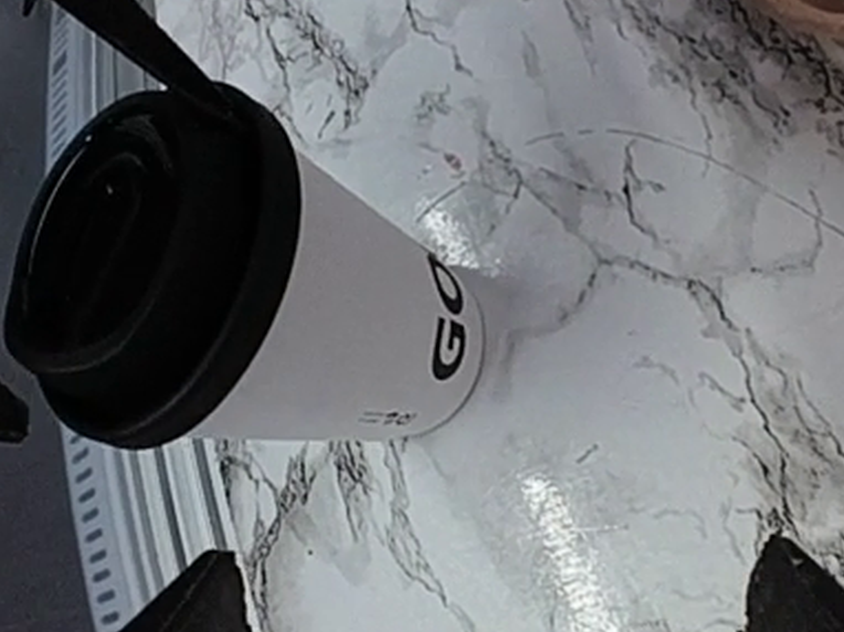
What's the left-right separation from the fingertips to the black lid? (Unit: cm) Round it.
In the left-right direction, the black lid is displaced from the claw by 7 cm to the left.
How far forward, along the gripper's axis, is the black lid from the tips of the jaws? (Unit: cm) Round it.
Projected onto the approach axis, the distance from the fingertips to the black lid comes to 7 cm.
